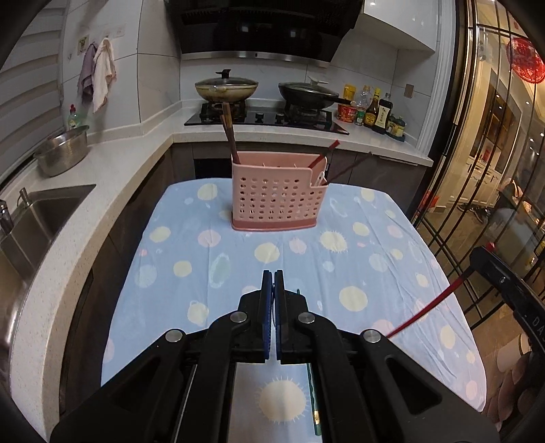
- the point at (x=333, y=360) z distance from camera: 2 in.
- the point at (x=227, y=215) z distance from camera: 18 in.
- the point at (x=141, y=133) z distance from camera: 26 in.
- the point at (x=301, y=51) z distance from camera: 36 in.
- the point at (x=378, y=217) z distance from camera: 20 in.
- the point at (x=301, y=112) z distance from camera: 39 in.
